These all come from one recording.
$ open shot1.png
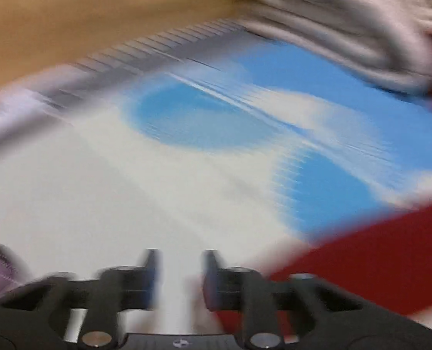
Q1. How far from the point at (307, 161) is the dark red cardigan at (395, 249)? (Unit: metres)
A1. 0.170

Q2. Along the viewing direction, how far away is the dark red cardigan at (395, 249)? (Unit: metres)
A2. 0.279

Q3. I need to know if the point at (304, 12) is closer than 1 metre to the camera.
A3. Yes

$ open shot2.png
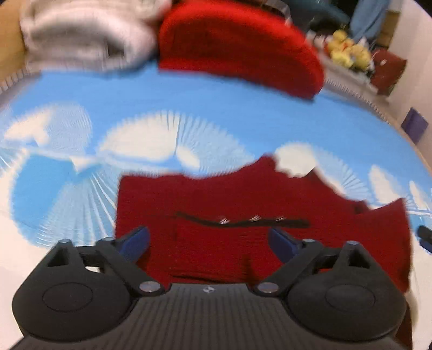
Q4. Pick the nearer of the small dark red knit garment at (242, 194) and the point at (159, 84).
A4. small dark red knit garment at (242, 194)

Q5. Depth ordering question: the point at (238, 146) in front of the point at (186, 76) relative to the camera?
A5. Yes

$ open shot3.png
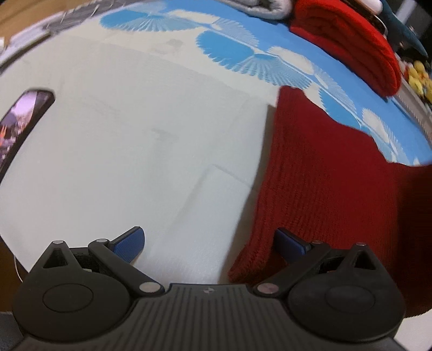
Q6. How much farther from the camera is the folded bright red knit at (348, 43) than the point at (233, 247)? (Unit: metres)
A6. 0.341

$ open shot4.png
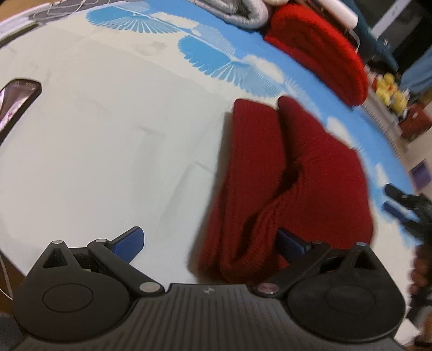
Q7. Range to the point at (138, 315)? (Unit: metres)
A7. 0.046

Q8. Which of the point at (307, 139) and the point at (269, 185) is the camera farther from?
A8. point at (307, 139)

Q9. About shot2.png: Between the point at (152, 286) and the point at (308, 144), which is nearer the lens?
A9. point at (152, 286)

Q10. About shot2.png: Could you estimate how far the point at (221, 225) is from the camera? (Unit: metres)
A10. 0.215

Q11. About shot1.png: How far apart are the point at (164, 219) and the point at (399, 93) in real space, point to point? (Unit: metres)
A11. 0.648

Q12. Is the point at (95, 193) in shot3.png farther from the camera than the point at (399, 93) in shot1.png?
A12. No

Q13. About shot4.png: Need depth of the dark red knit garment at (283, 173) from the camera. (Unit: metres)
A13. 0.201

